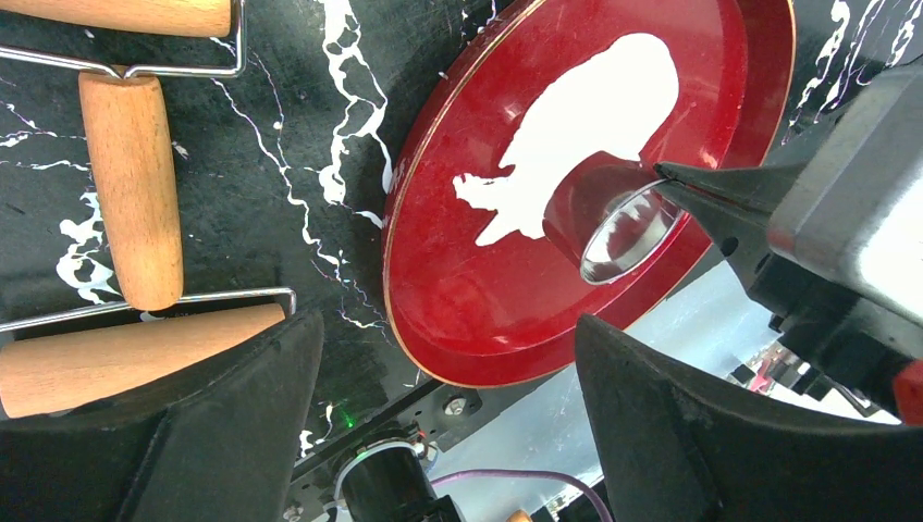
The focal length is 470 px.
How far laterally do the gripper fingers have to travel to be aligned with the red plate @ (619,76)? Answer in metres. Around 0.094 metres right.
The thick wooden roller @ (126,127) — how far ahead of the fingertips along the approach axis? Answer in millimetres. Approximately 44 millimetres.
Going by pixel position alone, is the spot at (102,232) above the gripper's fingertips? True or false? True.
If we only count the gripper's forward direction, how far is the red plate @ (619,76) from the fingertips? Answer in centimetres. Something like 16.1 centimetres.
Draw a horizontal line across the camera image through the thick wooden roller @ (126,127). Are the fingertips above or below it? In the camera image, the fingertips are below the thick wooden roller @ (126,127).
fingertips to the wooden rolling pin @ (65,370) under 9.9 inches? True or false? true
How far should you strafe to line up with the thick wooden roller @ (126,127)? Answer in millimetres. Approximately 99 millimetres left.
